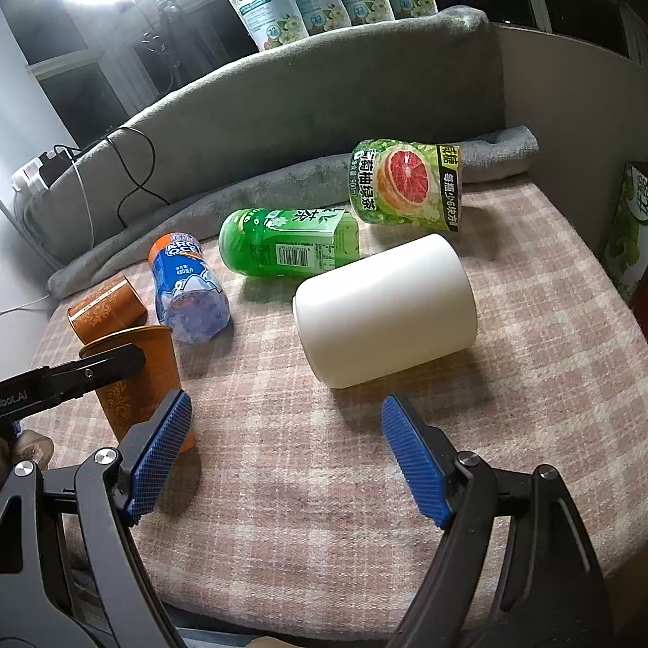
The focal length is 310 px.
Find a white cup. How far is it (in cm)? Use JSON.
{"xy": [386, 311], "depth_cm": 14.8}
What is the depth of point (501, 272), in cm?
20.1
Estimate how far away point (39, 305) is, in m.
0.517
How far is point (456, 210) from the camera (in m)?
0.206
